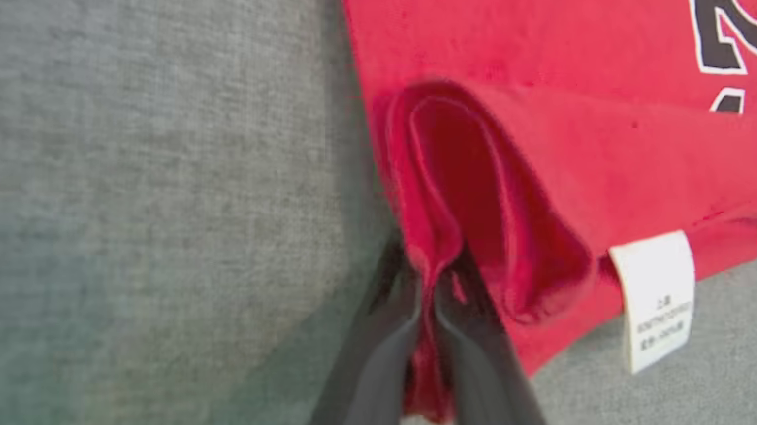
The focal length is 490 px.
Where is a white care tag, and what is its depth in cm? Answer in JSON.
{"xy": [655, 259], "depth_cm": 12.8}
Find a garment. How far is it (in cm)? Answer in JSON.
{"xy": [624, 28], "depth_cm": 15.5}
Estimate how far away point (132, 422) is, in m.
0.079
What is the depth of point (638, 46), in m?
0.158
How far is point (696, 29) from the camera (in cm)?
17.8
